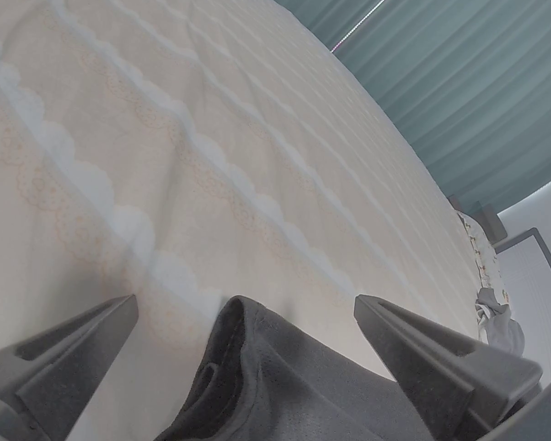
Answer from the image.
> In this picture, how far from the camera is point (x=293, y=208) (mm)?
183 mm
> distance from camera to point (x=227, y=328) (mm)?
107 mm
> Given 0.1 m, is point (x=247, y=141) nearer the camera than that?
no
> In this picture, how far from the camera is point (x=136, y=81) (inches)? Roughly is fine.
5 in
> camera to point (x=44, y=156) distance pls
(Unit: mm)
73 mm
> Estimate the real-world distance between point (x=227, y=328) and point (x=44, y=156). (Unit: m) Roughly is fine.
0.12 m
